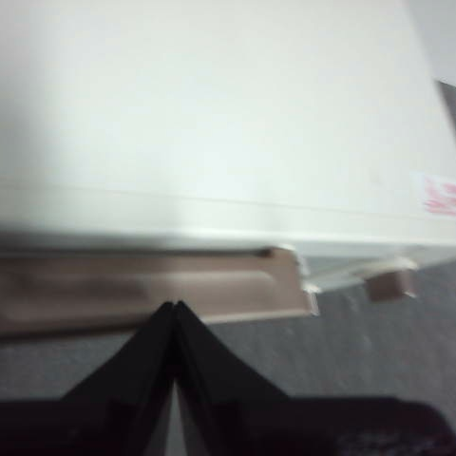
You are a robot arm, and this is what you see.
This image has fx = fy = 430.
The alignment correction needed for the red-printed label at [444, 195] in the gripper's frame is 147 millimetres to the right and 5 millimetres up.
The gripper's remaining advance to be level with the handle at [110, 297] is 14 millimetres.
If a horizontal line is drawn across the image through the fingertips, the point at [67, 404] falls below it.
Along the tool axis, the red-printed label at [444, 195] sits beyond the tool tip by 124 millimetres.
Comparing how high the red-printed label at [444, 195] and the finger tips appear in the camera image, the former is higher.
